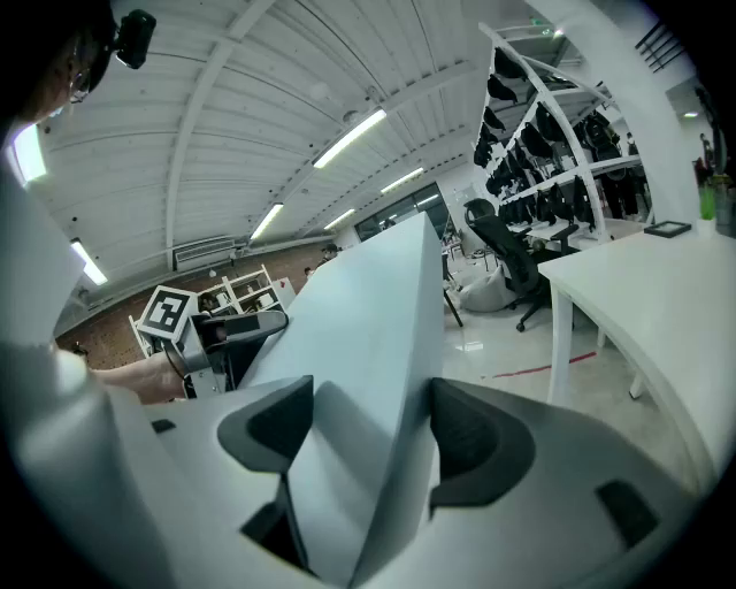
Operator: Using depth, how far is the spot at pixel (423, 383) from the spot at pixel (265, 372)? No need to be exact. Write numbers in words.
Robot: fourteen centimetres
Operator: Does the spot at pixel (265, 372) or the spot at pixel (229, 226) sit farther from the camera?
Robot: the spot at pixel (229, 226)
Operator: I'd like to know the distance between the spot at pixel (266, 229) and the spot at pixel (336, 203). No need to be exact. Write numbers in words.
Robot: two hundred three centimetres
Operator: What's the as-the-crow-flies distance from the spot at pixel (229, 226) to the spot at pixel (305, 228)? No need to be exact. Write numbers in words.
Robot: two hundred thirty-two centimetres
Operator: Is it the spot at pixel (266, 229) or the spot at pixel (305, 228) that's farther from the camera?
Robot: the spot at pixel (305, 228)
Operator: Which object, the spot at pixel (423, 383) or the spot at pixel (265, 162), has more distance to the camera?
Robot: the spot at pixel (265, 162)
